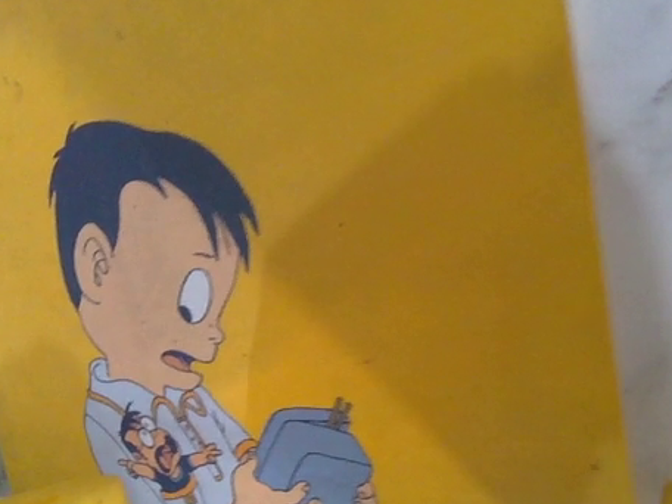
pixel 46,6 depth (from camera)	5.1 inches
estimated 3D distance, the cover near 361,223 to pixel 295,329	1.0 inches
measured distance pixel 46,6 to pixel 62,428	3.7 inches
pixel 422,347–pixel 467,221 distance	0.9 inches
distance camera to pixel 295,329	4.4 inches
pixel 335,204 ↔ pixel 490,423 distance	1.8 inches
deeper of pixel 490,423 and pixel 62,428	Pixel 62,428
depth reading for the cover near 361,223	4.0 inches
